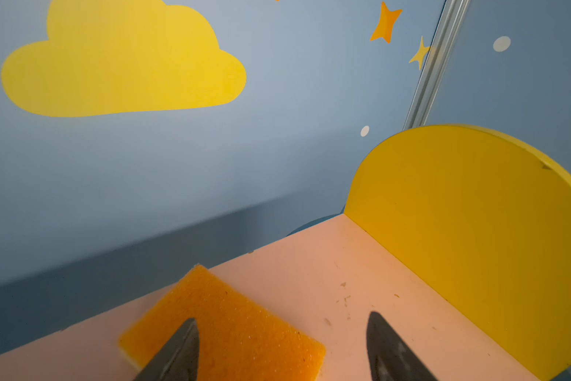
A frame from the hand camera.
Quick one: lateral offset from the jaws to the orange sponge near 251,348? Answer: Left: 0.019 m.
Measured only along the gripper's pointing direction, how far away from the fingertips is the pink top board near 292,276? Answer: 0.108 m.
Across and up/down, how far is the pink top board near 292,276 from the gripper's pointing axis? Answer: Right: 0.013 m and down: 0.087 m.
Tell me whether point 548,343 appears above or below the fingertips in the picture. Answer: Below.
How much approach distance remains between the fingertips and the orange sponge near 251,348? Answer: 0.042 m.
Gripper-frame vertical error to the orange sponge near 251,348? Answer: Down: 0.079 m.
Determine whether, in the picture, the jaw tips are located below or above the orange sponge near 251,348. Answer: Above.
